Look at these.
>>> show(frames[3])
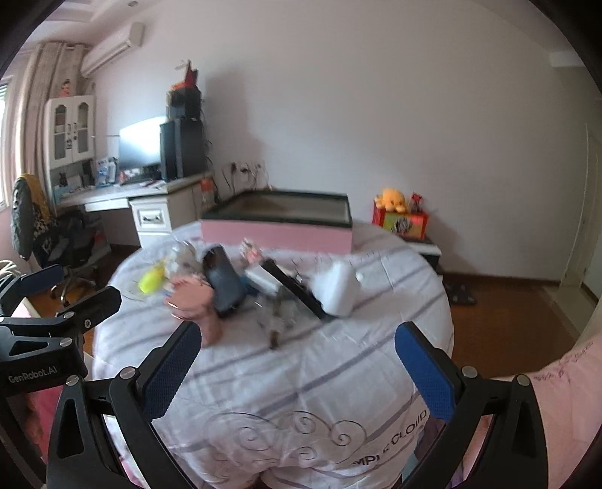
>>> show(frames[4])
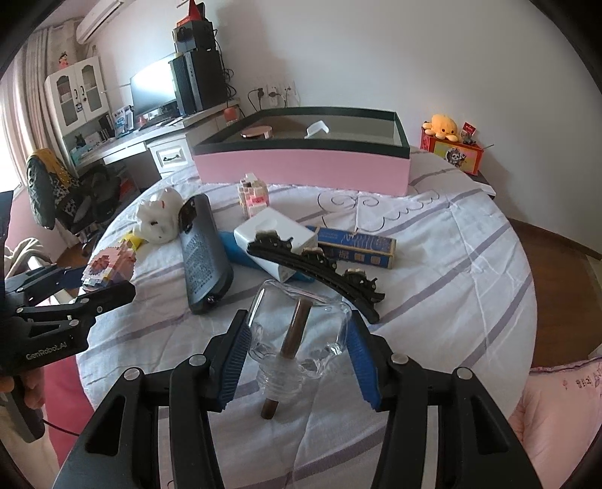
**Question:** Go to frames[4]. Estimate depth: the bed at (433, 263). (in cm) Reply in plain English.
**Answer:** I'd estimate 16.2 cm.

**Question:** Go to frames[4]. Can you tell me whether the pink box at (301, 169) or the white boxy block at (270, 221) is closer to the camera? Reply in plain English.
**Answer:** That would be the white boxy block.

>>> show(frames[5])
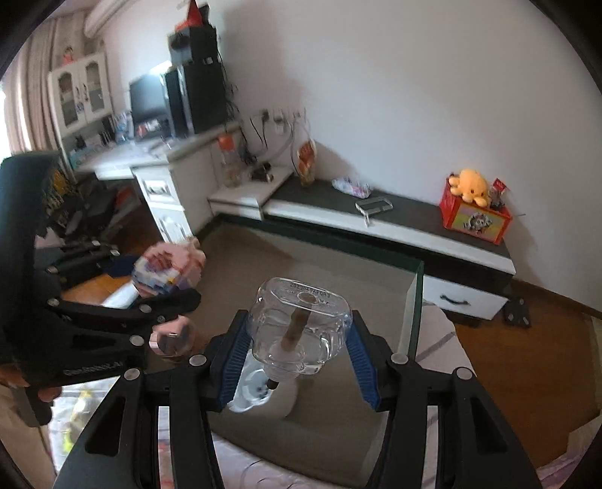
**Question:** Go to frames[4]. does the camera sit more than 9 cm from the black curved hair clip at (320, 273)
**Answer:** yes

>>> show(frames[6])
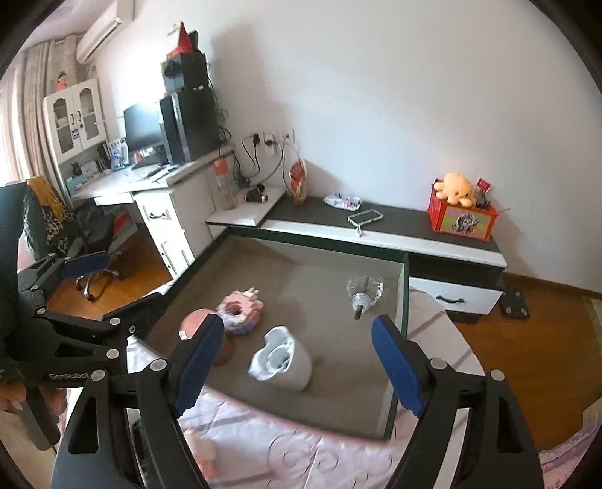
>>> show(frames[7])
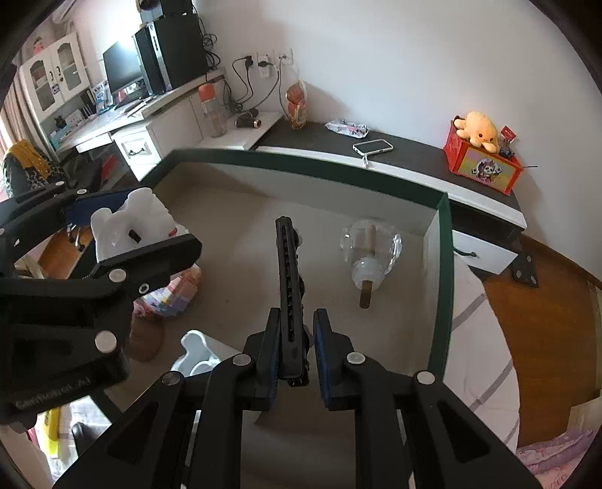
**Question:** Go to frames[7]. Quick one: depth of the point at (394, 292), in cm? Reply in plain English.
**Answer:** It's 16.1 cm away.

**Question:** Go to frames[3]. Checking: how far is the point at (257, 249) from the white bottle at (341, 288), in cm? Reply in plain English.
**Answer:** Estimated: 14.7 cm.

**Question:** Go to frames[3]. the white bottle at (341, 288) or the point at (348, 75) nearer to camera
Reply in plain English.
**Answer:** It's the white bottle at (341, 288).

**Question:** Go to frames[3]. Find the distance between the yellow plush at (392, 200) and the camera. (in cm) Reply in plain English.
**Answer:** Roughly 122.2 cm.

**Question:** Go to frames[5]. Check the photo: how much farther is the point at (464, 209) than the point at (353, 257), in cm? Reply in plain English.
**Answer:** 49.6 cm.

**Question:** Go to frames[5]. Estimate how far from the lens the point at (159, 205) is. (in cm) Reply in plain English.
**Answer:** 96.3 cm.

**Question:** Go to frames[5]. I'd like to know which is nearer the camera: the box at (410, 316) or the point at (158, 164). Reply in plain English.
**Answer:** The box at (410, 316) is closer to the camera.

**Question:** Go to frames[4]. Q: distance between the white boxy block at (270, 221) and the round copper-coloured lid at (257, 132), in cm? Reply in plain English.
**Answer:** ~18.5 cm

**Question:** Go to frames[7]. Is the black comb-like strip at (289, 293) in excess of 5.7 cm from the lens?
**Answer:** yes

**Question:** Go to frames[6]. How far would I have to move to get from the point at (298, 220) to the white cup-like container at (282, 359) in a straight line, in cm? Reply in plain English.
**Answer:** Approximately 90.4 cm.

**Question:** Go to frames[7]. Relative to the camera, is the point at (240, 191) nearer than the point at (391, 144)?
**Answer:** yes

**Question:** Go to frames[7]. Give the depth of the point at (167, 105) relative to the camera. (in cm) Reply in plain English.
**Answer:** 66.1 cm.

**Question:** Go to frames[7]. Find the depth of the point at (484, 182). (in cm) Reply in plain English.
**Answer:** Depth: 68.1 cm.

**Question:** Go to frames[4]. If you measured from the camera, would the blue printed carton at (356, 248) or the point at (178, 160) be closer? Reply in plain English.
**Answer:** The blue printed carton at (356, 248) is closest.

